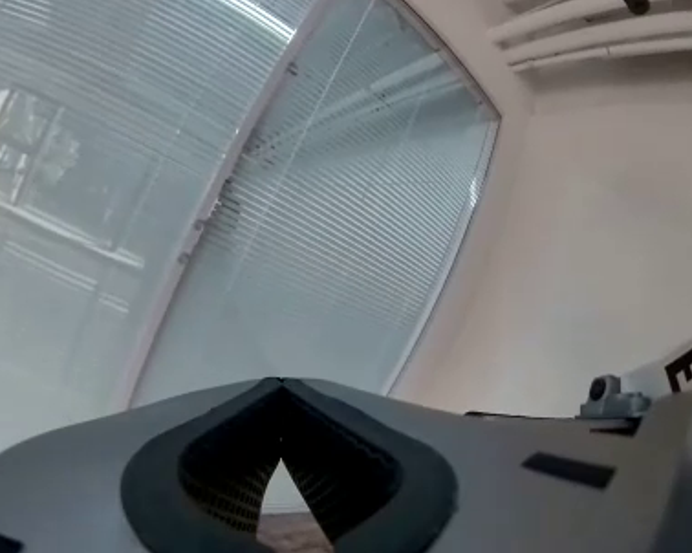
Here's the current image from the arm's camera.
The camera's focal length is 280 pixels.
camera depth of the surface at (116,59) = 17.1 inches
sensor-to-surface at (436,310) distance = 53.4 inches
the surface at (339,61) camera range = 31.6 inches
more remote of the surface at (251,43) and the surface at (412,378) = the surface at (412,378)
lens-to-surface at (37,315) distance = 18.8 inches
depth of the surface at (387,92) = 37.0 inches
